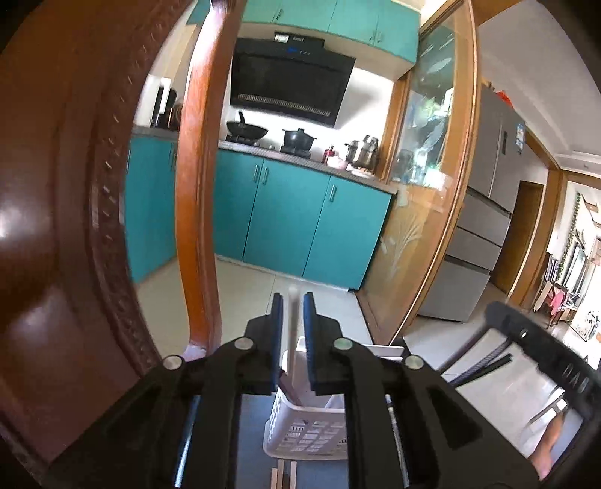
Q: Does the white basket near (301, 436) appear deeper in the image than the dark desk near (252, 425)?
A: No.
Q: Distance from pixel (273, 108) to pixel (336, 51) in feet? Leave out the unit.
A: 2.3
Q: Could you estimate how far pixel (342, 319) is from the camera in feet? Leave out the unit.
A: 4.2
Q: Distance between pixel (342, 319) and the dark desk near (252, 425) please
Give it in feet. Leave out the unit.
A: 3.7
Q: Find which of pixel (377, 117) and pixel (336, 51) lies farther from the camera.
A: pixel (377, 117)
Q: Is pixel (221, 403) or pixel (273, 108) the nearer one?
A: pixel (221, 403)
Q: What's the range from the camera to pixel (335, 114) in feet? Leave out the unit.
A: 5.1
